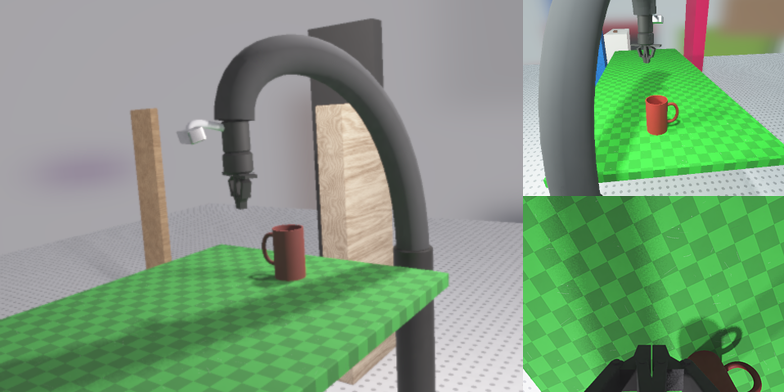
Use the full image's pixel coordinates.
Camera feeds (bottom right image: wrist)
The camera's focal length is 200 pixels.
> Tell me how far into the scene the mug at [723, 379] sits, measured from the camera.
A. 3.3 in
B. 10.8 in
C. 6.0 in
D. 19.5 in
B
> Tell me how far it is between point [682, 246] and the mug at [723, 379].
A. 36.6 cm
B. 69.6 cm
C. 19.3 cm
C
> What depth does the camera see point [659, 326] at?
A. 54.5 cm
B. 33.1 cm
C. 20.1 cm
B
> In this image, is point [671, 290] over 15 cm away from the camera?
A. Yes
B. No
A
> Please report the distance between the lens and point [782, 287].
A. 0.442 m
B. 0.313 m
B
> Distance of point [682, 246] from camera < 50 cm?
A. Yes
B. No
A
